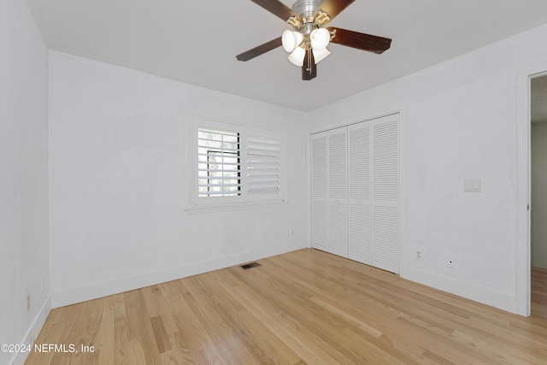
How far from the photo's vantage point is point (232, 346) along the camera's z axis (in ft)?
5.59

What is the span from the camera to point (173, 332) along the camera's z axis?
1.86m

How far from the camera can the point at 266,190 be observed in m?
3.78

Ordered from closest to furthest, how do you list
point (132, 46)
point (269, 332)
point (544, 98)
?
point (269, 332) < point (132, 46) < point (544, 98)

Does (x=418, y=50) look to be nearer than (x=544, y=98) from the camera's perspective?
Yes

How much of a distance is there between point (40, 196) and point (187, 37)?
186 centimetres

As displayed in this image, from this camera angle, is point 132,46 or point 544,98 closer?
point 132,46

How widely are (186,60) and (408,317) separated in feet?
10.7

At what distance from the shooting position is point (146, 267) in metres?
2.71

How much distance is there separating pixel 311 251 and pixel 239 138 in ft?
7.36

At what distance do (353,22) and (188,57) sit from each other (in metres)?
1.60

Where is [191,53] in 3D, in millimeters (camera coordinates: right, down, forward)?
(-821, -1285, 2326)

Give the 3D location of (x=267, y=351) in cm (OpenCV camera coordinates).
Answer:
(-5, 120, 165)

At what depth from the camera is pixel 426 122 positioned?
2689 millimetres

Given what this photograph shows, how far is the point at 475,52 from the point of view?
232 centimetres

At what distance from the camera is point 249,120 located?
11.7 feet

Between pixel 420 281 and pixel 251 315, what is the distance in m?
2.00

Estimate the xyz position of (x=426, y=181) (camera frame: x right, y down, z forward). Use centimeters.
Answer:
(176, -1, 269)

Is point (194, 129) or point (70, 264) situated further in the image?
point (194, 129)

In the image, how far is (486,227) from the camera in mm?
2275

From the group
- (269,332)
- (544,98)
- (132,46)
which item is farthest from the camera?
(544,98)

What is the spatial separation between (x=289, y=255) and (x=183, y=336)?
2.22 meters

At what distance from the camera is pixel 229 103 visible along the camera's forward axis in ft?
11.1
